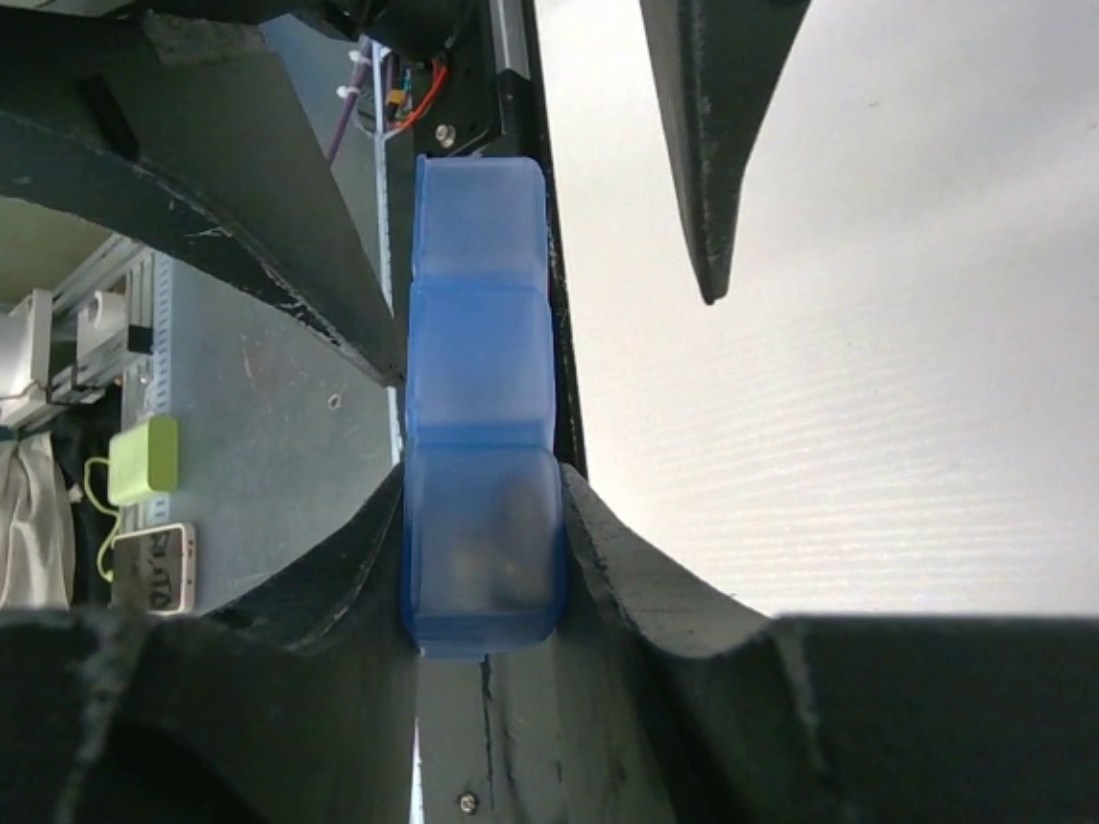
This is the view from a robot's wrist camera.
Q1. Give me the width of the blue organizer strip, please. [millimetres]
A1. 22 mm

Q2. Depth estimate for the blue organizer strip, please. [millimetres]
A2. 109 mm

